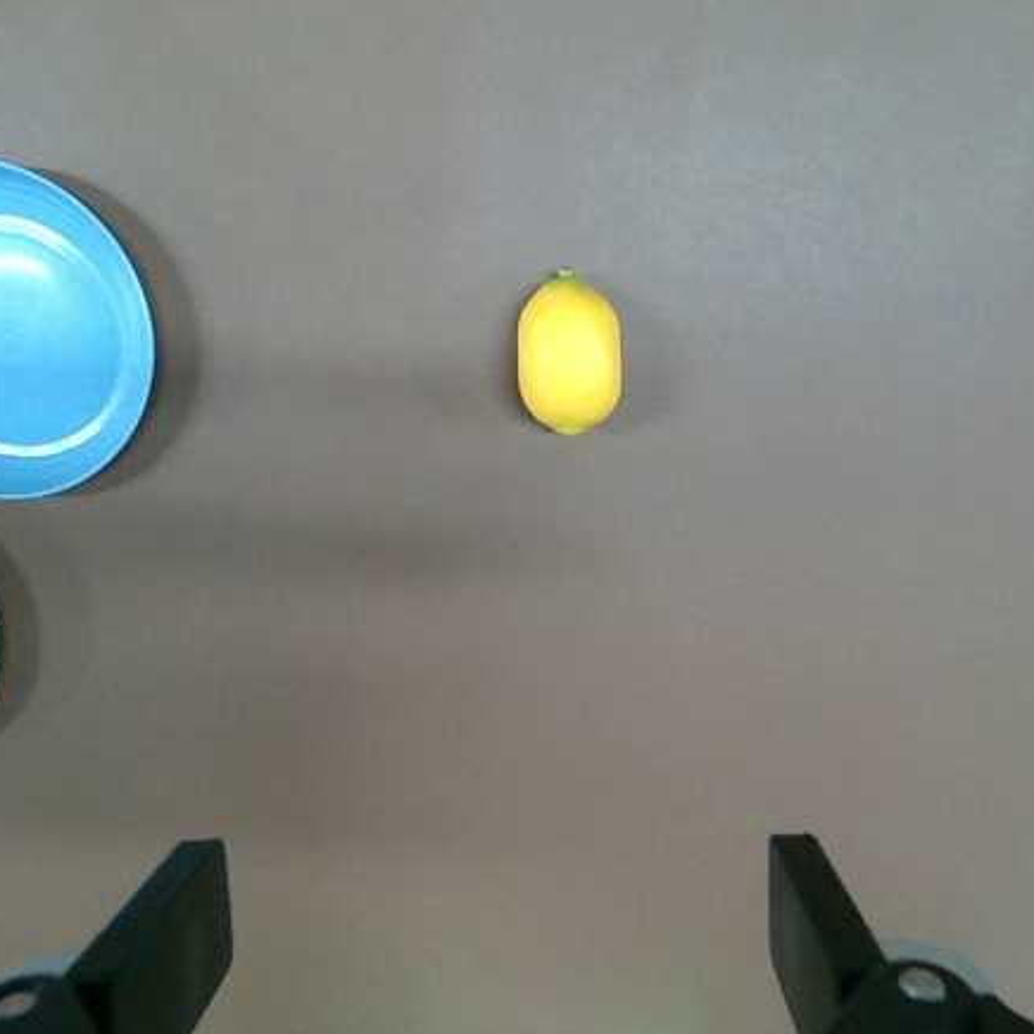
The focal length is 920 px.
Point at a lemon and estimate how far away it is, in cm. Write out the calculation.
Position in the image: (569, 326)
Edges: (570, 272), (570, 433)
Apparent size = 433 - 272 = 161 px
True size ~ 9.1 cm
Depth = focal length * true size / apparent size = 920 * 9.1 / 161 = 52.0 cm
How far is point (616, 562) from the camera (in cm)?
58.8
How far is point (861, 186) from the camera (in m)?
0.529
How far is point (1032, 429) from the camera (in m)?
0.560
